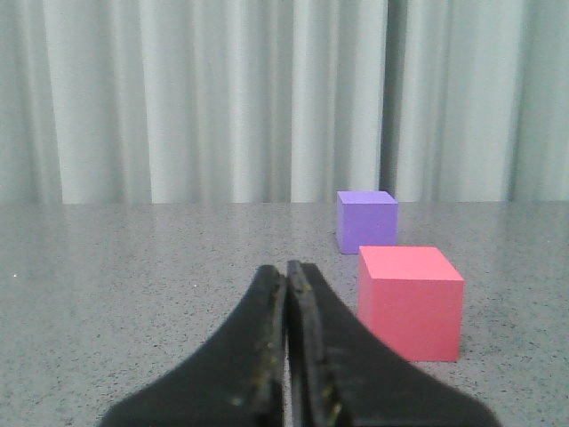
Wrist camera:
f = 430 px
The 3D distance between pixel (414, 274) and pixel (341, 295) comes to 112 millimetres.
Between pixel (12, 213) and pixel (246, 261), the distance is 419 millimetres.
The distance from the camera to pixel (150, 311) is 364 millimetres.
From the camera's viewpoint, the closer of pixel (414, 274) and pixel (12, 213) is pixel (414, 274).
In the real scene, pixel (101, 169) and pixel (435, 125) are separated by 558 millimetres, point to point.
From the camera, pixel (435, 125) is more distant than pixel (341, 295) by 344 millimetres.
